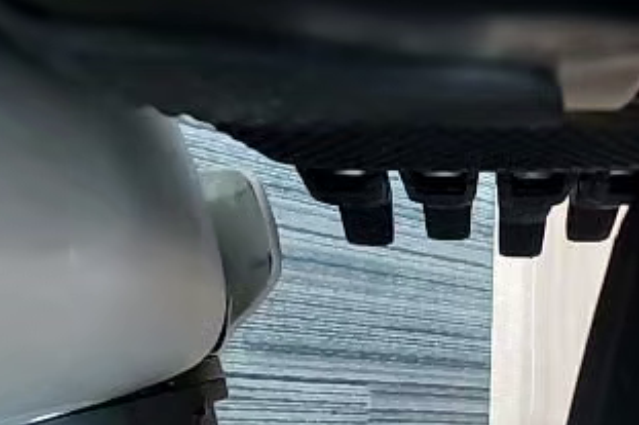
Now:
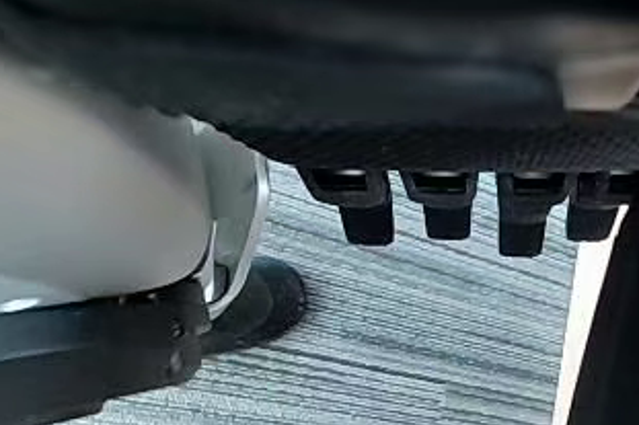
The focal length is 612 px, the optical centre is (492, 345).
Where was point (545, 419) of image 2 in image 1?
[482, 407]
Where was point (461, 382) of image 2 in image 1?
[386, 381]
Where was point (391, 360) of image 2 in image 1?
[305, 367]
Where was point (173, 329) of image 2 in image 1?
moved
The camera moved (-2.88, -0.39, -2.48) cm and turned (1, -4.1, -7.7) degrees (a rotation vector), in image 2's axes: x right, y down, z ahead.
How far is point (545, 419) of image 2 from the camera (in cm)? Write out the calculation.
In image 1: (482, 407)
Lens distortion: small
With the camera's turn undone = (482, 407) rotated by (-1, 4.1, 7.7) degrees = (517, 419)
Disparity in x = 517 - 545 = -28 px
Pixels from centre = 517 - 492 = 25 px
Depth = (focal length * move right - pixels from centre * move ahead) / disparity = (612 * (-2.88) - 25 * (-2.48)) / (-28) = (-1762.56 - (-62)) / (-28) = -1700.56 / (-28) = 60.7 cm
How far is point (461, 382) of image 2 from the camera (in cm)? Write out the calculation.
In image 1: (386, 381)
Lens distortion: small
With the camera's turn undone = (386, 381) rotated by (-1, 4.1, 7.7) degrees = (426, 380)
Disparity in x = 426 - 461 = -35 px
Pixels from centre = 426 - 492 = -66 px
Depth = (focal length * move right - pixels from centre * move ahead) / disparity = (612 * (-2.88) - (-66) * (-2.48)) / (-35) = (-1762.56 - 163.68) / (-35) = -1926.24 / (-35) = 55.0 cm
